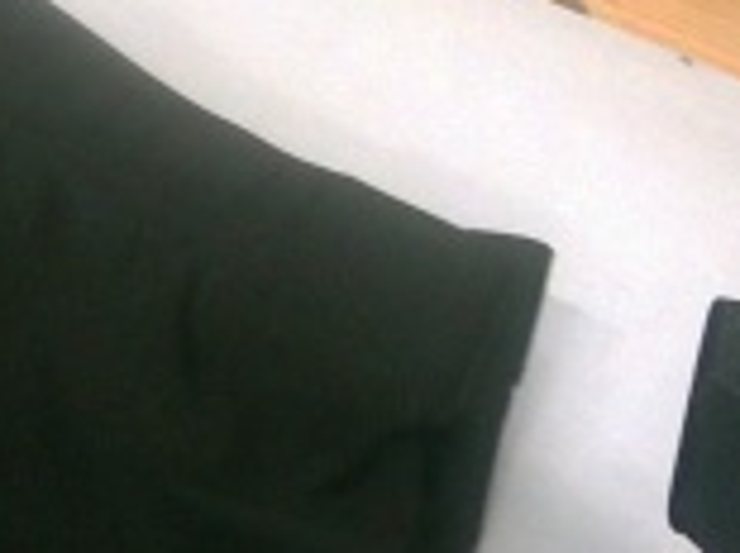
[INFO] closer to viewer point (112,326) vs point (556,164): point (112,326)
[INFO] camera-to-point (350,526) distance: 0.170 meters
[INFO] closest between point (64,107) and point (169,26): point (64,107)
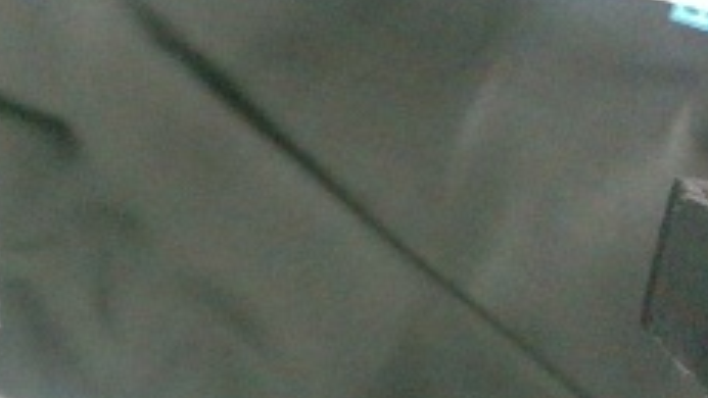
[INFO] camera-to-point (694,148) distance: 0.216 meters
[INFO] closest between point (415,231) and point (507,87): point (415,231)
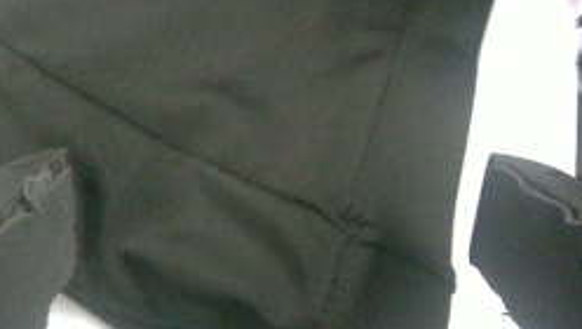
[INFO] camera-to-point (149,83) distance: 0.141 meters
[INFO] closest between point (294,278) and point (400,276): point (294,278)
